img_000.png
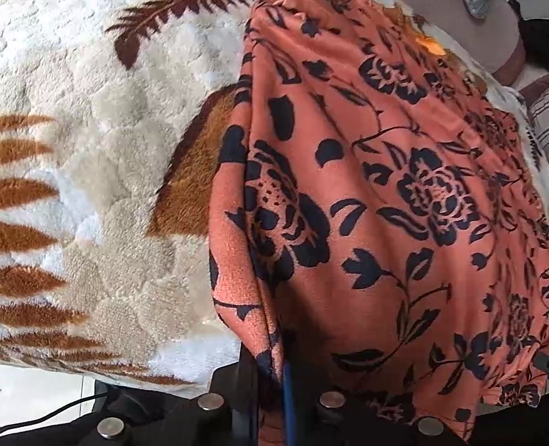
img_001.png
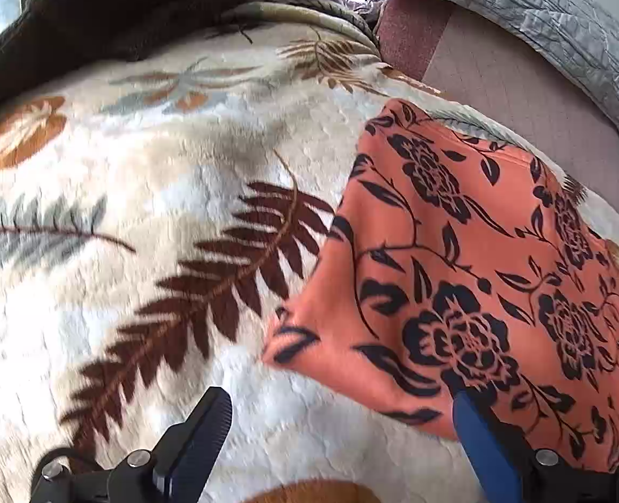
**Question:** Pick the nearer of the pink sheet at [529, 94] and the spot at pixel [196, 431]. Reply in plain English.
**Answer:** The spot at pixel [196, 431] sits closer.

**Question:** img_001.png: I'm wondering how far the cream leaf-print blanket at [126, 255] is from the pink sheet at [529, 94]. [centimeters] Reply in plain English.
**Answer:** About 57.5cm.

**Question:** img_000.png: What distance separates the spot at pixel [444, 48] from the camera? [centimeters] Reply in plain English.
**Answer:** Its depth is about 47.5cm.

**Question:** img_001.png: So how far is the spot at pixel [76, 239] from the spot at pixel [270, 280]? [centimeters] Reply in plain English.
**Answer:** Best guess: 12.3cm.

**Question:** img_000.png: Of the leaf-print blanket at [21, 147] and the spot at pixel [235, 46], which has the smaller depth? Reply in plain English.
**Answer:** Closer: the leaf-print blanket at [21, 147]

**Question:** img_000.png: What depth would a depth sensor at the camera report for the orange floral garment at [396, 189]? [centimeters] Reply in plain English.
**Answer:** Approximately 19.2cm.

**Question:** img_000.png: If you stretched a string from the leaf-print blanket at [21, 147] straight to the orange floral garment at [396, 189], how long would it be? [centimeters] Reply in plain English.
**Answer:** It's about 20.6cm.

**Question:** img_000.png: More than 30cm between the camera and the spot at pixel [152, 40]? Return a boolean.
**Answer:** False

